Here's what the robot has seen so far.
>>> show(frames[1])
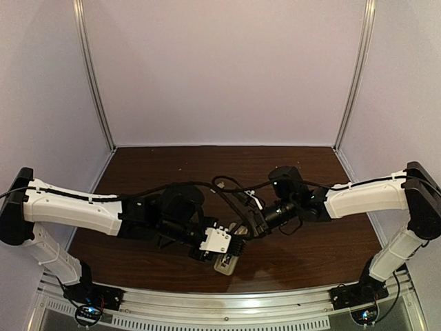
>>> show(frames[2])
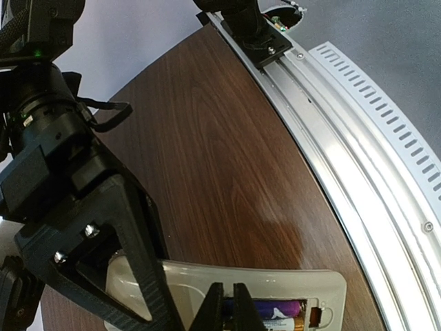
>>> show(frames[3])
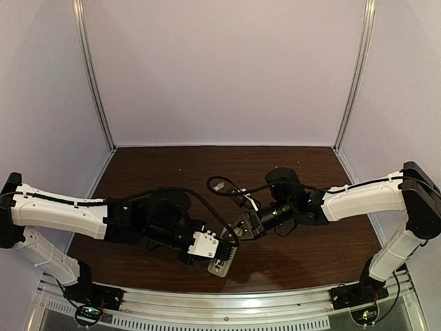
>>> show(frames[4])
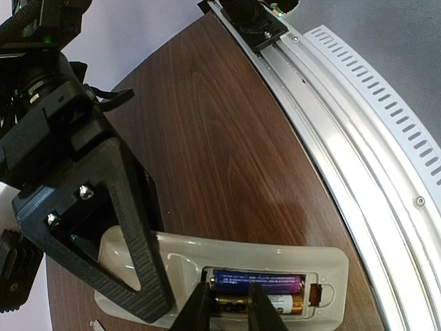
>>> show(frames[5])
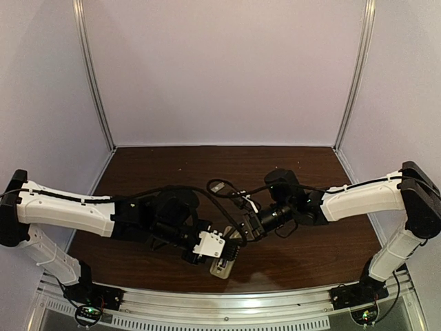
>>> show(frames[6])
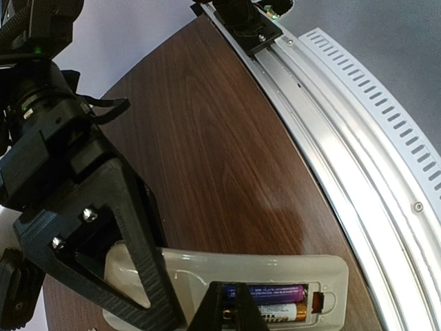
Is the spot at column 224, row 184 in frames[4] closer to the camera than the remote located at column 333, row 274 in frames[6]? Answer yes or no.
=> No
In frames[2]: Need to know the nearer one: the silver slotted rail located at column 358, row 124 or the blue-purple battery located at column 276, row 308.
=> The blue-purple battery
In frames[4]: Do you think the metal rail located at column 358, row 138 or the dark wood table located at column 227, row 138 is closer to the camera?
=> The metal rail
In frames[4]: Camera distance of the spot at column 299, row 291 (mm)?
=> Around 97 mm
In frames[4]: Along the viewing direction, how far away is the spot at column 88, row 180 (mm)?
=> Around 86 mm
